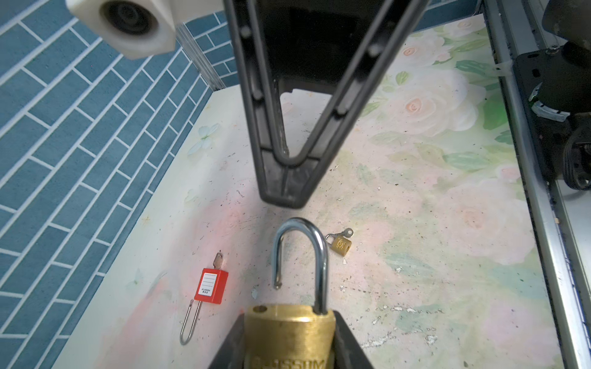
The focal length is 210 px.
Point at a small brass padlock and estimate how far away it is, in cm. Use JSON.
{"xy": [340, 245], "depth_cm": 27.9}
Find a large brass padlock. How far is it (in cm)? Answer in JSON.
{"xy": [289, 338], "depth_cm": 7.6}
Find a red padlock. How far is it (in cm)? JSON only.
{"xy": [211, 286], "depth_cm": 31.7}
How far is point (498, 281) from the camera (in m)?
0.206
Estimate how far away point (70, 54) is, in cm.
43.4
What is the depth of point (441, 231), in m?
0.246
